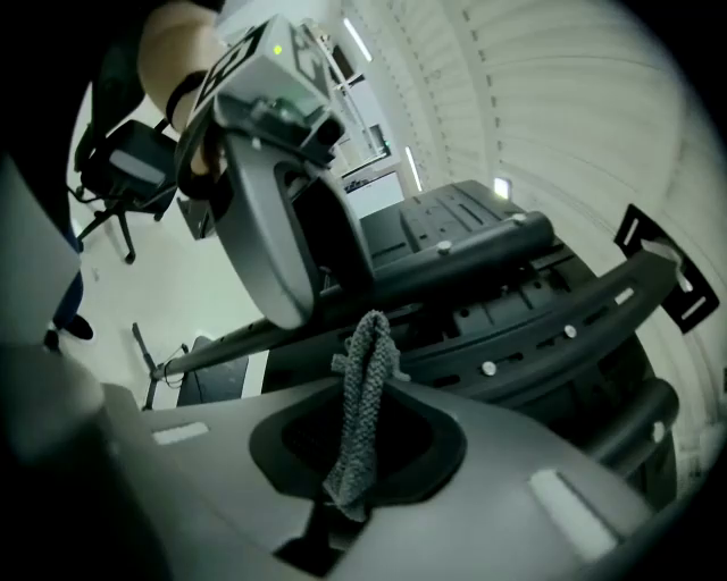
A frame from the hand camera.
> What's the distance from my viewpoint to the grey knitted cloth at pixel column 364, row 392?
77mm.
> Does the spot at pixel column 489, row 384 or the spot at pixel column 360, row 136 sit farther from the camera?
The spot at pixel column 360, row 136.
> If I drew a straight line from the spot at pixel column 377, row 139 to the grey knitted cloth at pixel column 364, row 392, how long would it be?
5243mm.
